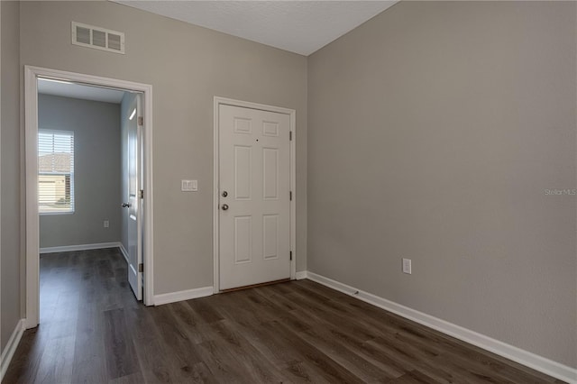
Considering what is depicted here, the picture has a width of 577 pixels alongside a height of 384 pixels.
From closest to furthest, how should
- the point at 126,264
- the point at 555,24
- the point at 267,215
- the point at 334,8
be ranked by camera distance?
1. the point at 555,24
2. the point at 334,8
3. the point at 267,215
4. the point at 126,264

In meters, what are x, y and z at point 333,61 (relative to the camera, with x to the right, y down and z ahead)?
(0.51, -1.50, 3.52)

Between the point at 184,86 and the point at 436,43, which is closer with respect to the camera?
the point at 436,43

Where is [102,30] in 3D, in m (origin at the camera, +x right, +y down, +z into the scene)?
(-1.67, -1.45, 2.74)

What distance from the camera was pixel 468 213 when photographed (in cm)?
226

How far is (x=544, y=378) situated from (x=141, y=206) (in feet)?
11.2

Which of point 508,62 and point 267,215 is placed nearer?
point 508,62

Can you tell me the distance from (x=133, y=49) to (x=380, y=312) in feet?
11.0

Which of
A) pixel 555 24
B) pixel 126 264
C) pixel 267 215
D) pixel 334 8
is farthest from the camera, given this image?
pixel 126 264

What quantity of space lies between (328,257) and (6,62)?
3.28 metres

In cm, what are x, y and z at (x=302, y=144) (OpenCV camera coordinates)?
(18, -61, 394)

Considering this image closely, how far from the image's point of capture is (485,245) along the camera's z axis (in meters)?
2.16

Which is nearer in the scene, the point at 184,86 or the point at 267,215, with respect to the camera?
the point at 184,86

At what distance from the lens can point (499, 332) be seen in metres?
2.09

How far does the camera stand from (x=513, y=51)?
6.57 ft

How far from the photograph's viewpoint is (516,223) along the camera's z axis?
6.58ft

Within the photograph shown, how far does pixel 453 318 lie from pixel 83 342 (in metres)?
2.80

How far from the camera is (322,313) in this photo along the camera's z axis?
9.19ft

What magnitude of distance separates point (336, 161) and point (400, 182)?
90 centimetres

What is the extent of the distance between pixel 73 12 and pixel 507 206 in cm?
374

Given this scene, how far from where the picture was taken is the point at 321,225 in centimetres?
372

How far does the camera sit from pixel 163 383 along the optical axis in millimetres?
1773

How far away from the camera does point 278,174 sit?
3.78 m
